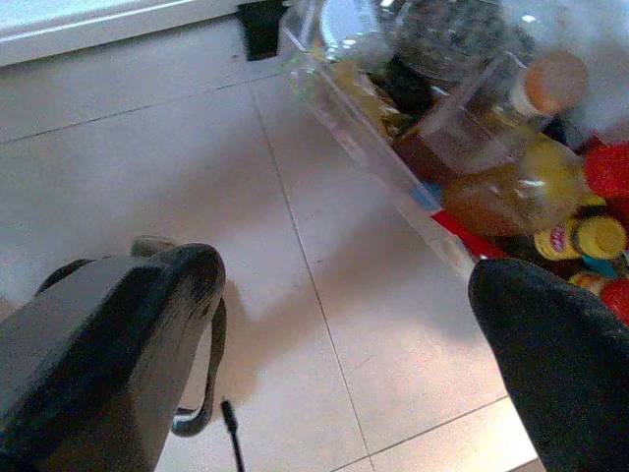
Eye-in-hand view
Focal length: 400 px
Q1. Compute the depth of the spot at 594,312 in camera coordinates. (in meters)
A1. 0.068 m

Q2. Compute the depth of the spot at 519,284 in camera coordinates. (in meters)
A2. 0.083 m

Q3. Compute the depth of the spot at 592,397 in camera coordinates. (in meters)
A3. 0.064 m

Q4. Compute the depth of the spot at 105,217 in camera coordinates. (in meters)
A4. 0.557 m

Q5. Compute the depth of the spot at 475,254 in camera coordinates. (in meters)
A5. 0.375 m

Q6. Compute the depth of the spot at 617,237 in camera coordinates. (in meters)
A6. 0.316 m

